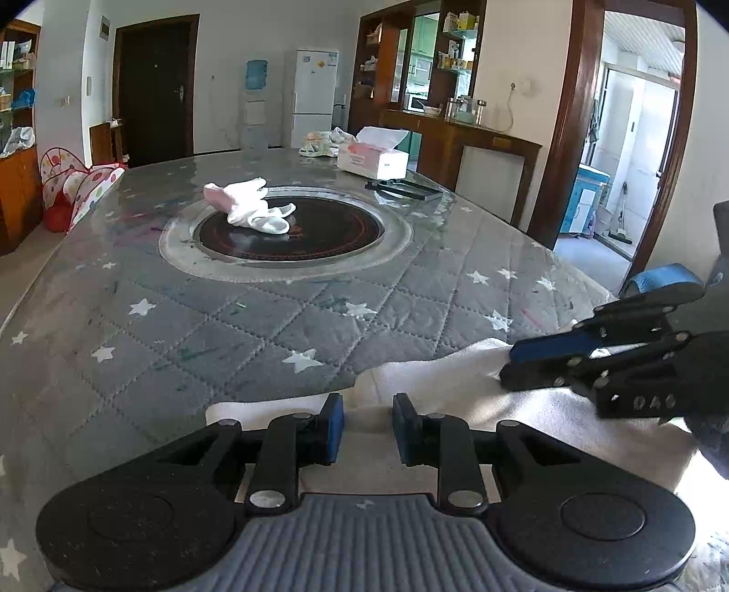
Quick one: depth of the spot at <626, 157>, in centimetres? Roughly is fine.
267
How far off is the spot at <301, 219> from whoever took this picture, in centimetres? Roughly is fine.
42
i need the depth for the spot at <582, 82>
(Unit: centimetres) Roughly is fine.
138
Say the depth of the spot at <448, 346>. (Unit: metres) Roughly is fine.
0.24
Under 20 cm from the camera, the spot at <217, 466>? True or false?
true
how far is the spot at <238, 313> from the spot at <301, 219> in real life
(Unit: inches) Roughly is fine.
8
